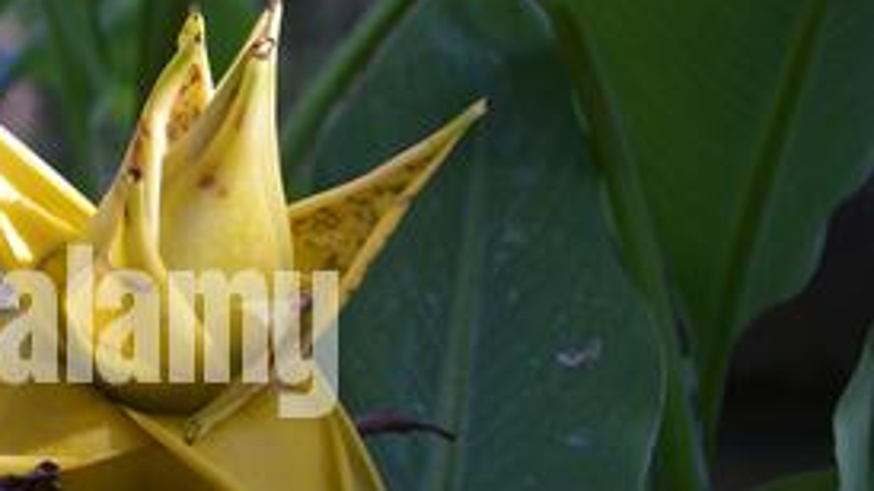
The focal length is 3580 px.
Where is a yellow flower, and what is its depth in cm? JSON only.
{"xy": [141, 419], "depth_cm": 99.6}
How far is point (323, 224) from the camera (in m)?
1.05
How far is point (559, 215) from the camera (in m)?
1.27
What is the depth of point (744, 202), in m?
1.34
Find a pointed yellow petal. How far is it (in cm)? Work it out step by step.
Location: (138, 247)
Opposite edges: (119, 393), (192, 17)
Span in pixels = √((192 - 119)² + (393 - 17)²) = 383 px
Real span ≈ 10.6 cm
Distance from the camera = focal length · real span / span in pixels = 3580 · 10.6 / 383 = 99.1 cm
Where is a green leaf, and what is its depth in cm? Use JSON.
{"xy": [508, 393], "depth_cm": 126.4}
